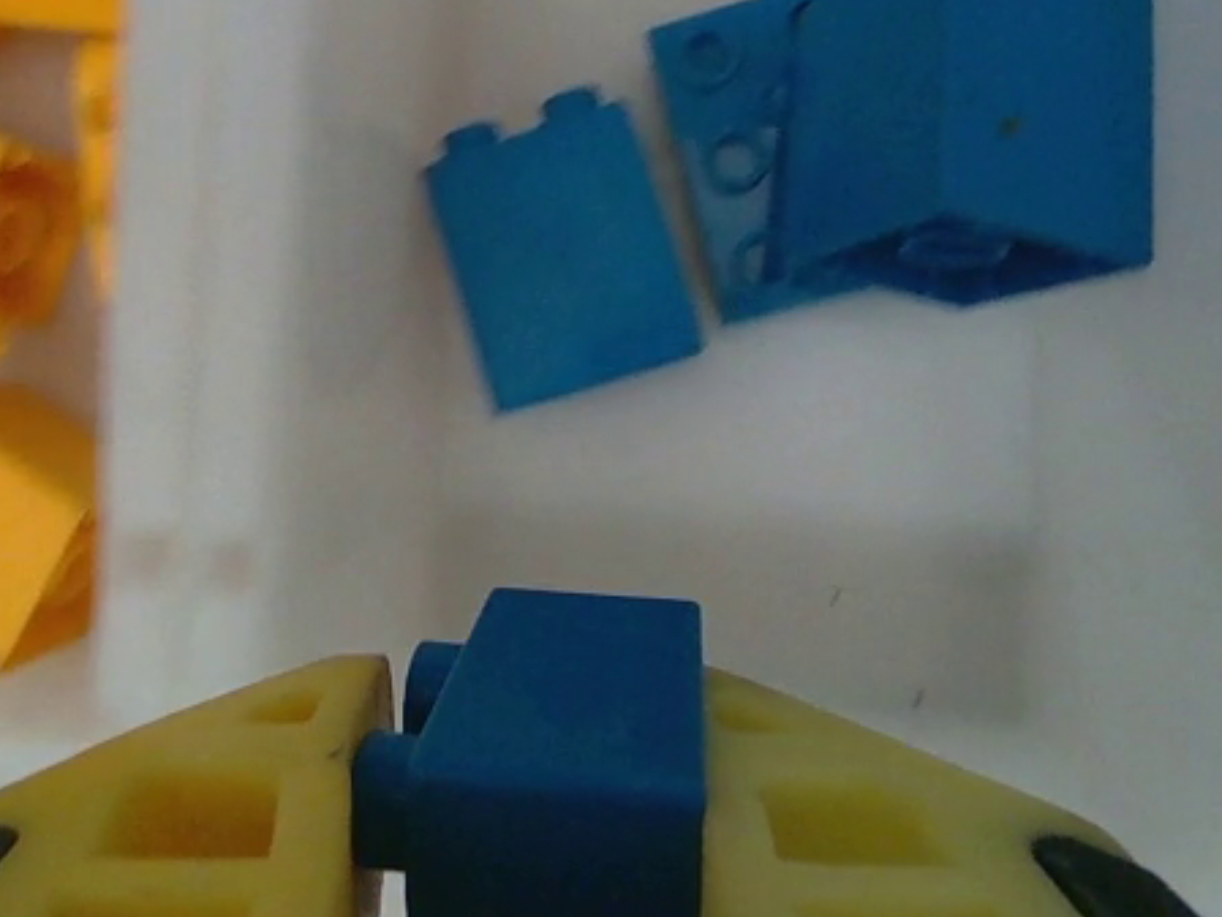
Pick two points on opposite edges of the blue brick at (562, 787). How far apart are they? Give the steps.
Real size ≈ 2.3 cm
Edges: (357, 787), (706, 787)
Apparent size = 706 - 357 = 349 px
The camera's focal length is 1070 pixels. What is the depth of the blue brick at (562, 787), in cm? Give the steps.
Depth = focal length × real size / apparent size = 1070 × 2.3 / 349 = 7.1 cm
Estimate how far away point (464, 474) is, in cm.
18.8
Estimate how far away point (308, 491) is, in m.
0.117
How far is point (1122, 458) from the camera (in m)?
0.145
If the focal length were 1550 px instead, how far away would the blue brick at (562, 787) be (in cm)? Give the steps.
Depth = focal length × real size / apparent size = 1550 × 2.3 / 349 = 10.2 cm
